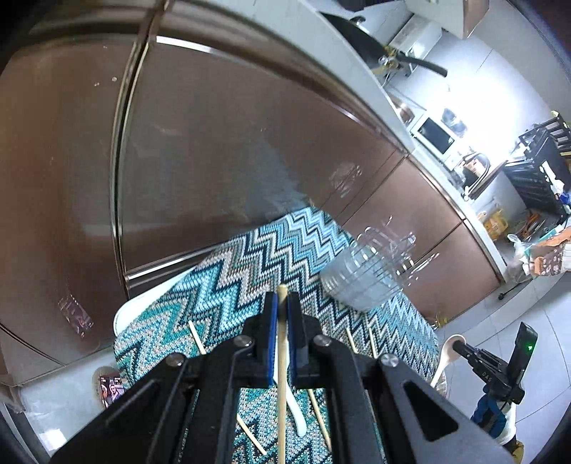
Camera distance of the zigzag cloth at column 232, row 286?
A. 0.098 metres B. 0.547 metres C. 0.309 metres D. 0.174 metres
C.
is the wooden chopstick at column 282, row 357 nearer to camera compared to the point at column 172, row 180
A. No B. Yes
B.
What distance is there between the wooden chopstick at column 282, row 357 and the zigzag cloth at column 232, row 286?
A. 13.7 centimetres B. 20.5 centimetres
B.
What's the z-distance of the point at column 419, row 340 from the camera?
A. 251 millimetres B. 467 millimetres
B.
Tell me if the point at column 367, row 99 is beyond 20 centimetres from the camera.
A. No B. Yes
B.
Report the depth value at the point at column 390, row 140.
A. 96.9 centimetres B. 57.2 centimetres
B.
